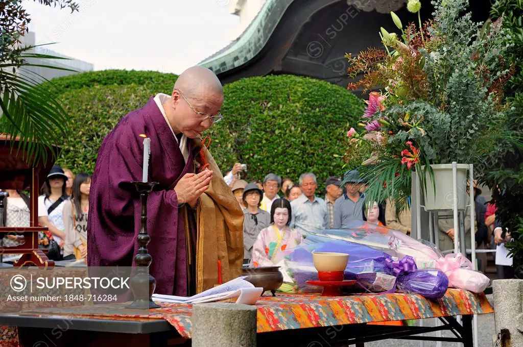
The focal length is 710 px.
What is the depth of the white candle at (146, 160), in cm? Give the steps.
Endpoints: (146, 137), (145, 182)
Physical size ≈ 16.3 cm
Size in the image = sqrt((146 - 145)^2 + (182 - 137)^2) = 45 px
Distance from the camera = focal length * physical size / size in the image = 710 * 16.3 / 45 = 257.2 cm
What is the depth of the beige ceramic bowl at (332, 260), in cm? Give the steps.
Endpoints: (312, 261), (348, 261)
Physical size ≈ 15.8 cm
Size in the image = 348 - 312 = 36 px
Distance from the camera = focal length * physical size / size in the image = 710 * 15.8 / 36 = 311.6 cm
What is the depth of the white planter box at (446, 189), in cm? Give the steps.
Endpoints: (446, 163), (446, 210)
Physical size ≈ 29.1 cm
Size in the image = 210 - 163 = 47 px
Distance from the camera = focal length * physical size / size in the image = 710 * 29.1 / 47 = 439.6 cm
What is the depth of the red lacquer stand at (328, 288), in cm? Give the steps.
Endpoints: (306, 283), (355, 282)
Physical size ≈ 22.0 cm
Size in the image = sqrt((355 - 306)^2 + (283 - 282)^2) = 49 px
Distance from the camera = focal length * physical size / size in the image = 710 * 22.0 / 49 = 318.8 cm
